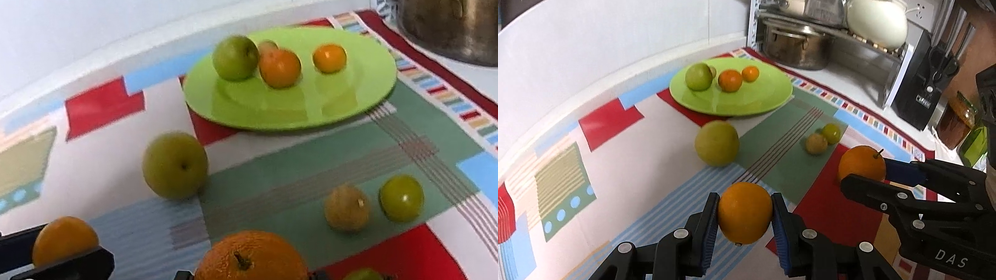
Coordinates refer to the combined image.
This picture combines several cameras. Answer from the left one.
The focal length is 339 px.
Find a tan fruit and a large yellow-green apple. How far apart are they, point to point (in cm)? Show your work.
Tan fruit: pixel (347, 207), depth ≈ 19.1 cm
Large yellow-green apple: pixel (175, 165), depth ≈ 22.3 cm
Gap in the image plane ≈ 11.1 cm
Depth gap = 22.3 - 19.1 = 3.2 cm
Distance = √(gap in the image plane² + depth gap²) = √(11.1² + 3.2²) = 11.6 cm
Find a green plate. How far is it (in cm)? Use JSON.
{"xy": [356, 107], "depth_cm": 26.6}
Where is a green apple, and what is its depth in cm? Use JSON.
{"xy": [235, 58], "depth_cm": 32.7}
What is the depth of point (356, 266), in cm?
18.7
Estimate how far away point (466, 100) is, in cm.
27.7
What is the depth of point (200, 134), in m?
0.306
